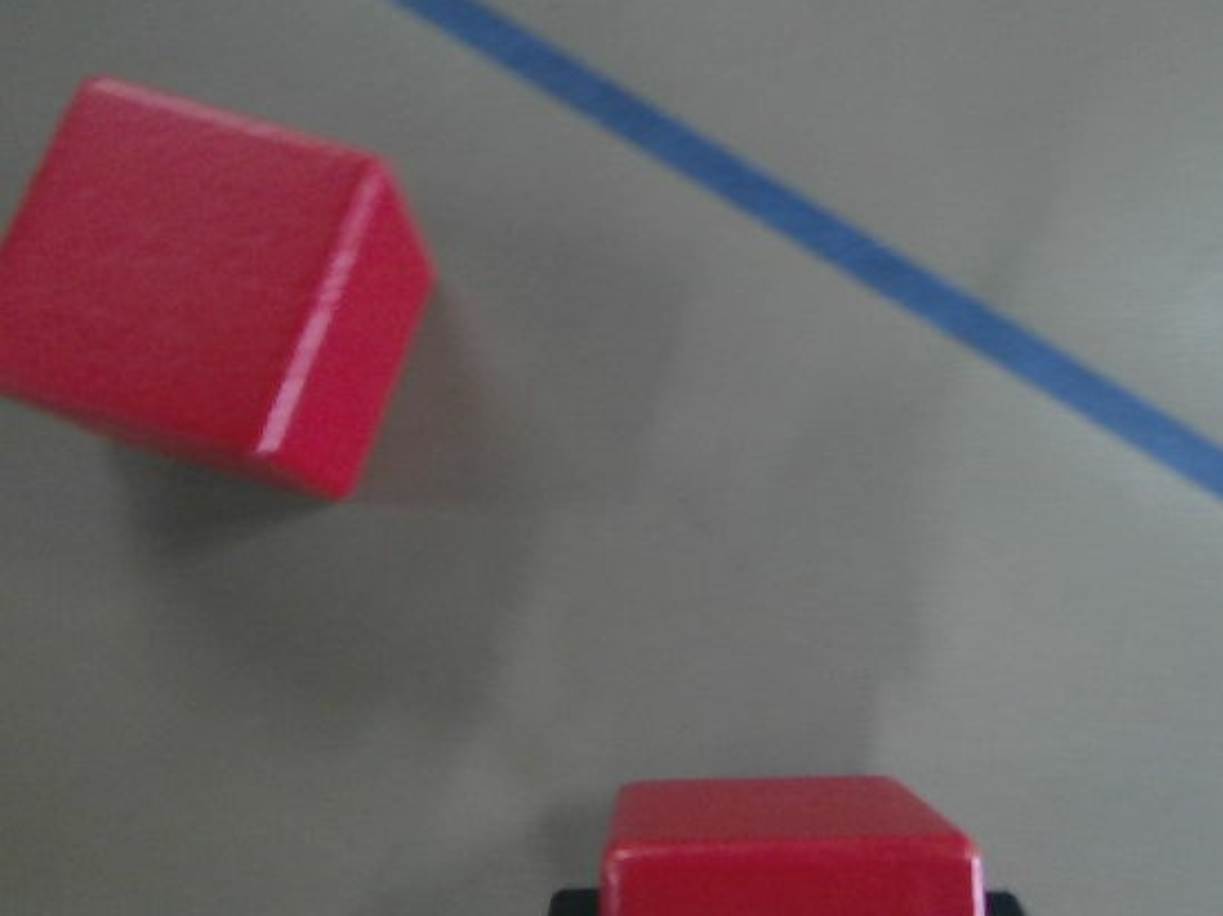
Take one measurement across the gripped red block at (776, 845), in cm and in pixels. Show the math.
Real size ≈ 5.1 cm
Endpoints: (607, 845), (974, 845)
Size in pixels = 974 - 607 = 367 px
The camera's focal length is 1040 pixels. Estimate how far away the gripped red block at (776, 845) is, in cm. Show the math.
Depth = focal length * real size / size in pixels = 1040 * 5.1 / 367 = 14.5 cm
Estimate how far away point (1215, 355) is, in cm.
22.5
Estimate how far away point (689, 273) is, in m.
0.217
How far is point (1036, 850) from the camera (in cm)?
20.0
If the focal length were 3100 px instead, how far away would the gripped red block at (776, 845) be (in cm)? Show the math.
Depth = focal length * real size / size in pixels = 3100 * 5.1 / 367 = 43.1 cm
